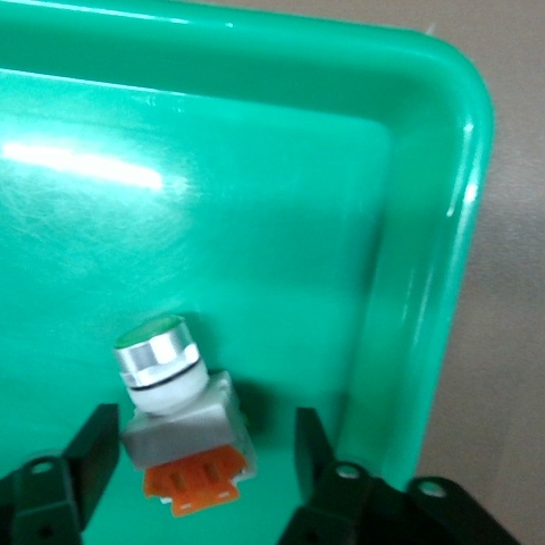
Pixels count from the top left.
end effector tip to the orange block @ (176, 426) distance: 28 mm
